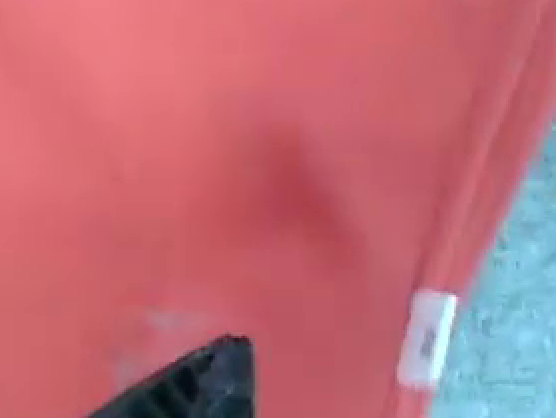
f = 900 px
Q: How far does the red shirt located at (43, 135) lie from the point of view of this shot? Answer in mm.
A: 157 mm
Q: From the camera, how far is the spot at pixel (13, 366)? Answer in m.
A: 0.161 m
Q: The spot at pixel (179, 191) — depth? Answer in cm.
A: 16.3 cm
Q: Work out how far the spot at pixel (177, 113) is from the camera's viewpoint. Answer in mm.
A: 159 mm
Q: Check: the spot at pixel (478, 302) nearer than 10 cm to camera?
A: Nope
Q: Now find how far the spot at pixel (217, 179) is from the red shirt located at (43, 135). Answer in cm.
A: 3.1 cm
